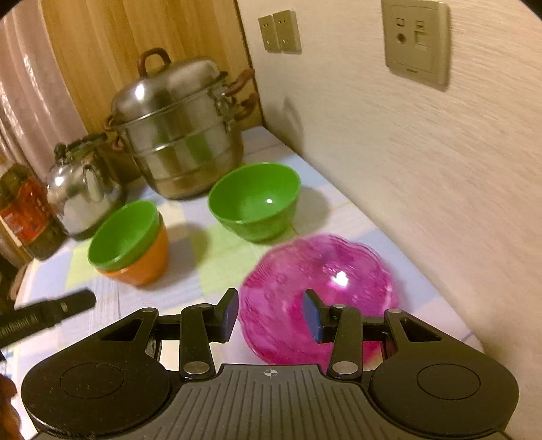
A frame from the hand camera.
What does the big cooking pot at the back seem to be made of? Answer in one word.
Metal

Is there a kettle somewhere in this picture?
Yes, there is a shiny kettle on the left.

What's the 3D distance the pink plate at (x=322, y=281) to the lone green bowl at (x=254, y=203)? [millimetres]
202 millimeters.

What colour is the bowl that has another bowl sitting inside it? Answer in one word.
Orange

